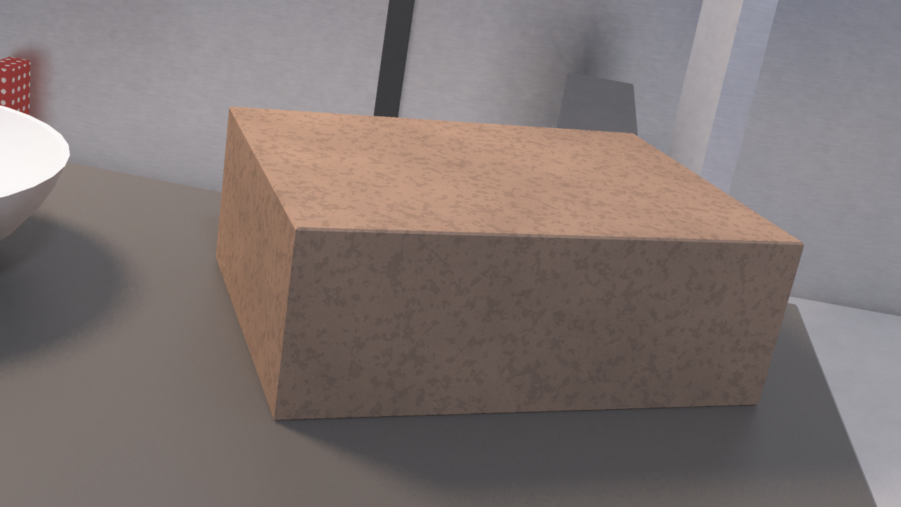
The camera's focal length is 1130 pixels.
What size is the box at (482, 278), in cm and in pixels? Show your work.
Physical size: about 22.8 cm
Edge pixels: (217, 260), (788, 299)
Apparent size = sqrt((788 - 217)^2 + (299 - 260)^2) = 572 px
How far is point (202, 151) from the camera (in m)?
2.66
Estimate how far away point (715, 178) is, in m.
1.38
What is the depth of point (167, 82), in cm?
260.5
